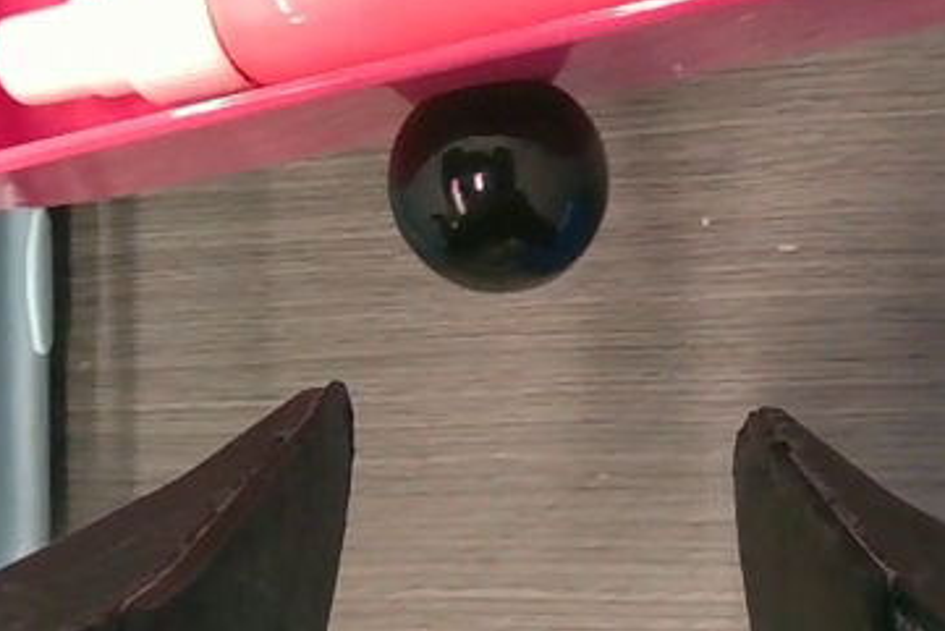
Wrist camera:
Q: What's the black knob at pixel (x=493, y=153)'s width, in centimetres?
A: 2.9
